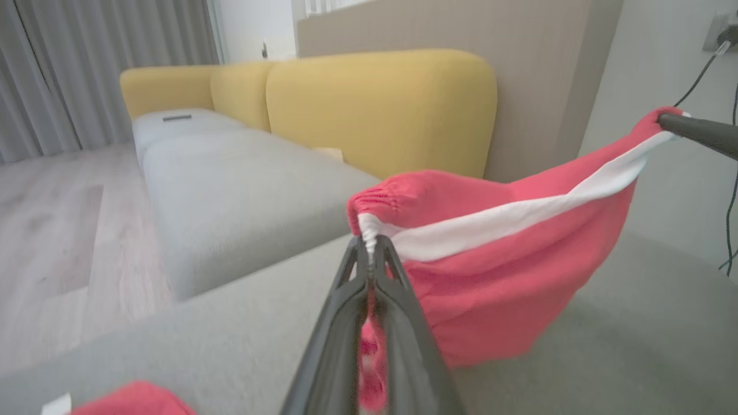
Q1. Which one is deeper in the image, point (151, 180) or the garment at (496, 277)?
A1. point (151, 180)

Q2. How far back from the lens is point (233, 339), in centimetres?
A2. about 29.2 cm

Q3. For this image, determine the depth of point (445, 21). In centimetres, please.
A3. about 90.6 cm

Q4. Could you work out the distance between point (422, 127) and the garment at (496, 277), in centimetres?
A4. about 64.5 cm

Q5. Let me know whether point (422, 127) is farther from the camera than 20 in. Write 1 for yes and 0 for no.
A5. 1

